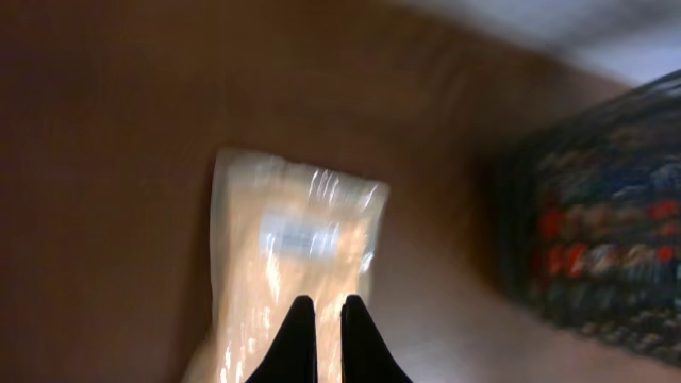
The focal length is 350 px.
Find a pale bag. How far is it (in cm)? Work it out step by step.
Position in the image: (293, 245)
Edge pixels: (210, 265), (369, 289)
Size in the image = sqrt((369 - 210)**2 + (289 - 265)**2) = 161 px
Physical size ~ 14.4 cm
Distance = focal length * physical size / size in the image = 350 * 14.4 / 161 = 31.3 cm
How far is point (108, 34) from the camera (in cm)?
25.2
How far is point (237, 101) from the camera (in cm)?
29.0
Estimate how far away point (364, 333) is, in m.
0.071
